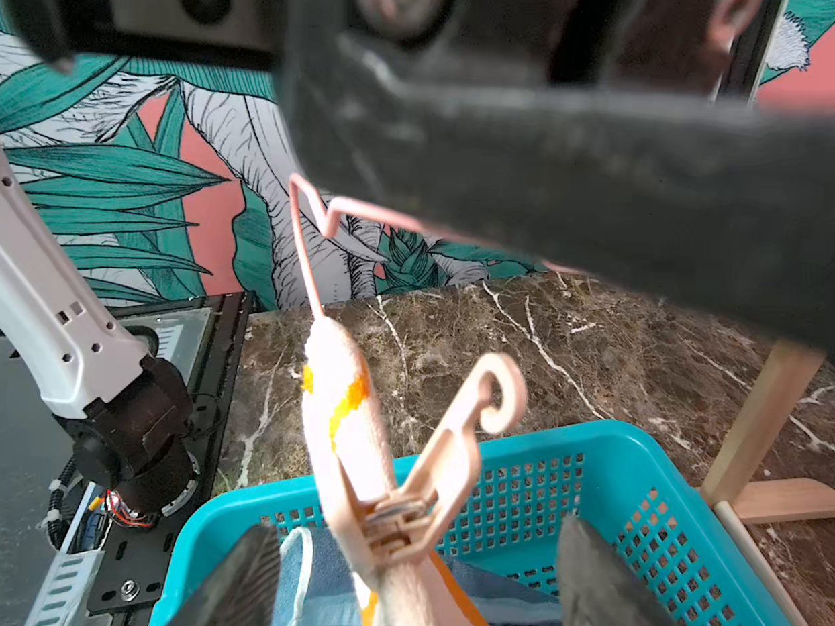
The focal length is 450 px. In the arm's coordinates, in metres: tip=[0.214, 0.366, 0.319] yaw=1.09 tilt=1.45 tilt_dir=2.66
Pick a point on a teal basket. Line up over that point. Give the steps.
Teal basket: pixel (593, 470)
Where the gripper would land: (414, 592)
Gap right in the picture ≈ 0.141 m
Gap up in the picture ≈ 0.174 m
Picture right, in the arm's axes = (cos(yaw), sin(yaw)) = (cos(1.09), sin(1.09)) = (0.462, 0.887)
Picture up, in the arm's axes = (-sin(yaw), cos(yaw)) = (-0.887, 0.462)
Move = gap right × picture right + gap up × picture up = 0.141 × (0.462, 0.887) + 0.174 × (-0.887, 0.462) = (-0.089, 0.205) m
Target = tip + move = (0.214, 0.366) + (-0.089, 0.205) = (0.125, 0.571) m
Distance to move = √((-0.089)² + 0.205²) = 0.223 m
Already lined up (within 0.02 m)? 0.223 ≥ 0.02, so no
